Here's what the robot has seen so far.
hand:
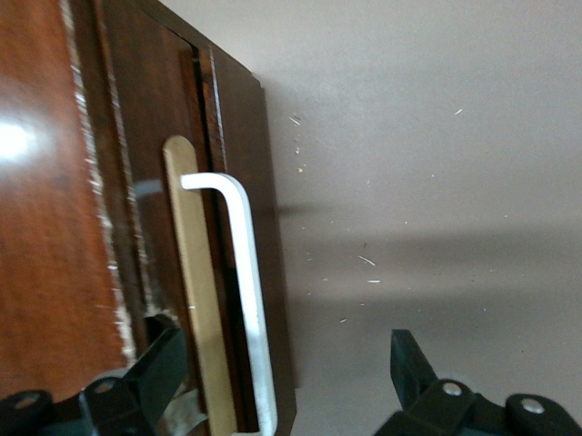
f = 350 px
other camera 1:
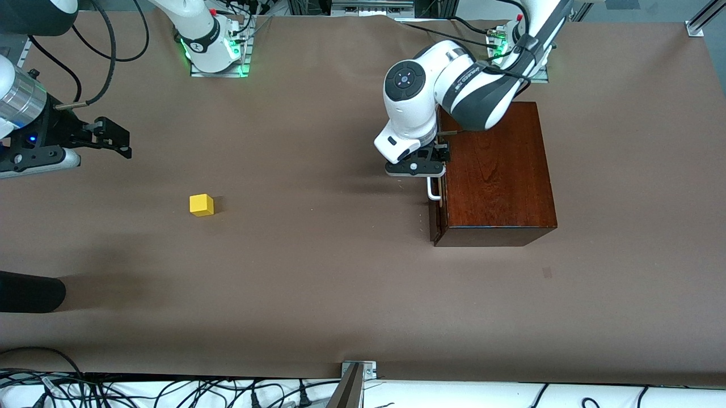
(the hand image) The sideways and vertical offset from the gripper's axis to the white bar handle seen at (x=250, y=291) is 0.012 m to the left and 0.024 m up.
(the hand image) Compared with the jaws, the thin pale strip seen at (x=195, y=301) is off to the left.
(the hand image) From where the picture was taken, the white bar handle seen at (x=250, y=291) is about 0.186 m away.
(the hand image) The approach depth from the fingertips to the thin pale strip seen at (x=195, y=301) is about 0.013 m.
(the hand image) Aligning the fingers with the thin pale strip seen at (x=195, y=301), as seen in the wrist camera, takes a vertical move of 0.022 m up.
